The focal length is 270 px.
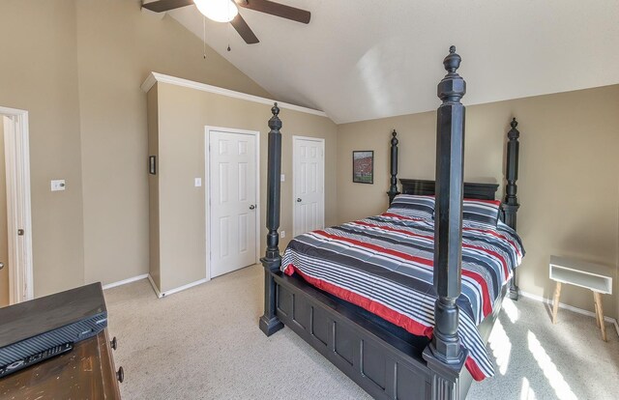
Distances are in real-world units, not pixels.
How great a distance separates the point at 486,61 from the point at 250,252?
11.7 ft

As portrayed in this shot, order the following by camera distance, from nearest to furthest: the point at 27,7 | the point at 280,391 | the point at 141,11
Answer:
the point at 280,391, the point at 27,7, the point at 141,11

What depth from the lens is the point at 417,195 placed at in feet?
12.2

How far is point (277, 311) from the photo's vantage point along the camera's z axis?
2.43 metres

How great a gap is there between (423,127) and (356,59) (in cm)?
143

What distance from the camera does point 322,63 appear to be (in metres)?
3.41

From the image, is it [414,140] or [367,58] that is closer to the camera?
[367,58]

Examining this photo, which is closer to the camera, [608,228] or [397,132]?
[608,228]

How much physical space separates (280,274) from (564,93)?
10.9 feet

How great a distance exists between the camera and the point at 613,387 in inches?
70.7

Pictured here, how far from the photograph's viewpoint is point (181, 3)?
2.20 meters

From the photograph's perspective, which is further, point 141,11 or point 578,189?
point 141,11

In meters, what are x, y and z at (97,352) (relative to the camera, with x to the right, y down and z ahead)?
(-0.71, 0.51, 0.91)

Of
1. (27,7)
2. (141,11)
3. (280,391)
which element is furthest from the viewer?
(141,11)

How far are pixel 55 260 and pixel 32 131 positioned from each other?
1330mm

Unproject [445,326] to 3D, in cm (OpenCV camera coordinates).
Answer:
(63, 59, 126)

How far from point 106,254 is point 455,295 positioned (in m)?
3.73

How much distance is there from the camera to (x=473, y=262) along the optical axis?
190 cm

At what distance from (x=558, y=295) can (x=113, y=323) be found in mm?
4133

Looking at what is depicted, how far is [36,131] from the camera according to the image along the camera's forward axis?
8.78 ft

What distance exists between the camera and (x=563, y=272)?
2.51 m

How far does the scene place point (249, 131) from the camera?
3699 mm

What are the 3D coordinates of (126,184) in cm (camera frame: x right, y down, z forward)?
(-227, -20, 337)
